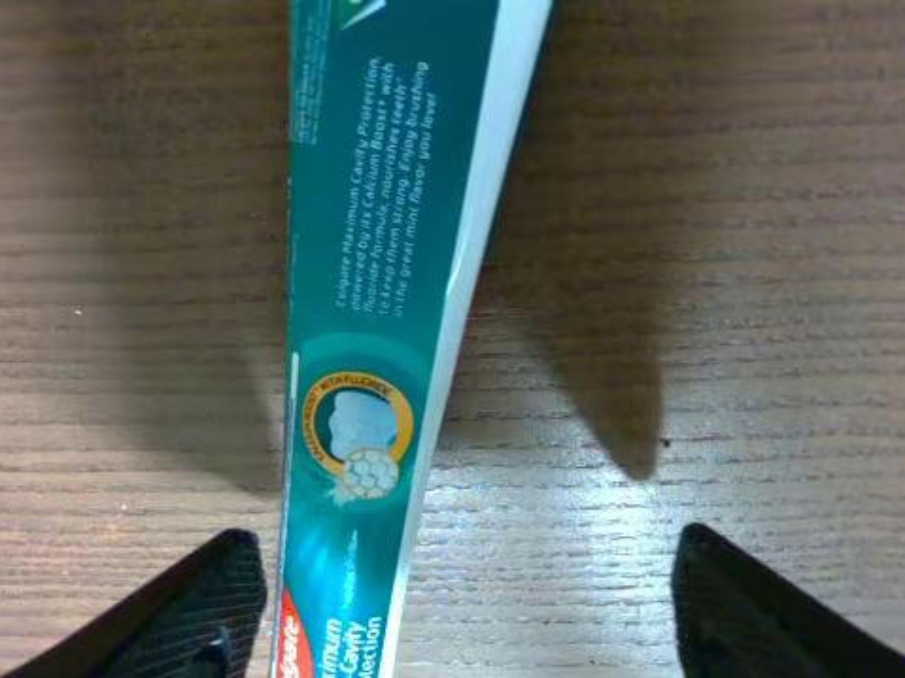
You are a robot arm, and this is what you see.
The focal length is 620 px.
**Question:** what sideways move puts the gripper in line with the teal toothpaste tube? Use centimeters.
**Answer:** 0.3 centimetres to the left

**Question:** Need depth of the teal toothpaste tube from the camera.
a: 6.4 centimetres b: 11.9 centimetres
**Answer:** a: 6.4 centimetres

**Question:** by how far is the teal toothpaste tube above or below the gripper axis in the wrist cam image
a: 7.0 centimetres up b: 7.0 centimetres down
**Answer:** a: 7.0 centimetres up

